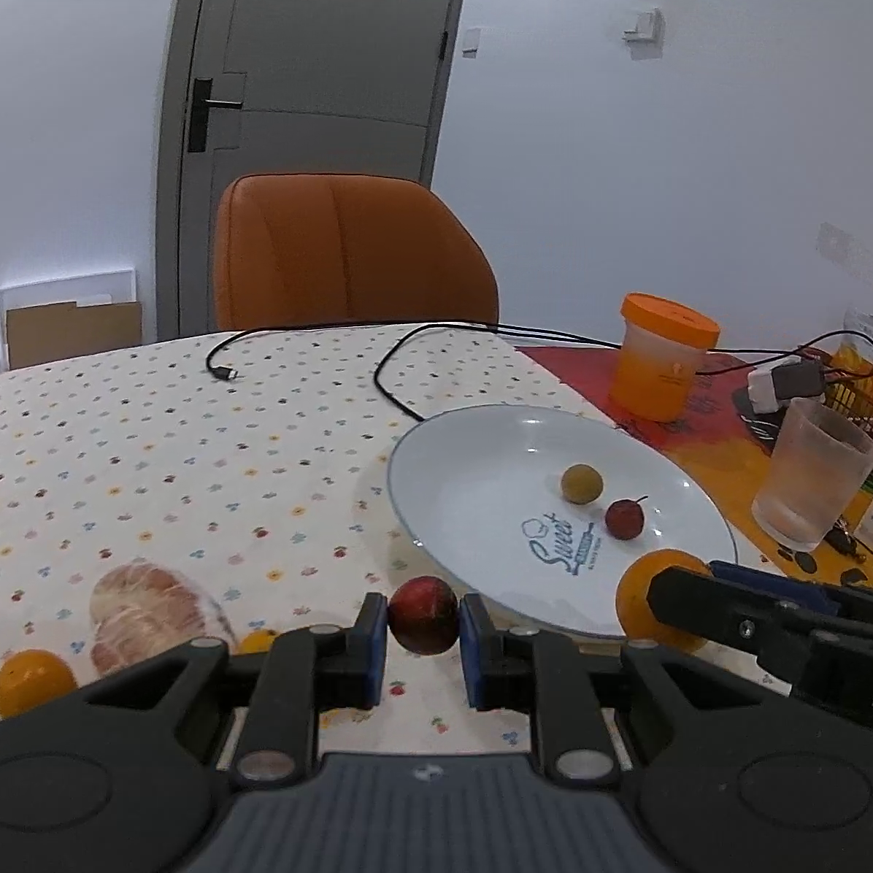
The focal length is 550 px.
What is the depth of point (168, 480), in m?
0.312
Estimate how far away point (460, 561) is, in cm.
28.5
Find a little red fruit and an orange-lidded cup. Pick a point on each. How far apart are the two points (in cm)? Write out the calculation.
Little red fruit: at (422, 611), depth ≈ 13.8 cm
Orange-lidded cup: at (669, 338), depth ≈ 45.0 cm
Difference across the image ≈ 27.5 cm
Depth difference = 45.0 − 13.8 = 31.2 cm
Distance = √(difference across the image² + depth difference²) = √(27.5² + 31.2²) = 41.6 cm
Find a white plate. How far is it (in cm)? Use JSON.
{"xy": [474, 476], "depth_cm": 34.4}
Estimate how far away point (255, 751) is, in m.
0.063
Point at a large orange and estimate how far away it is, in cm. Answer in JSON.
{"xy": [32, 677], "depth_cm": 15.4}
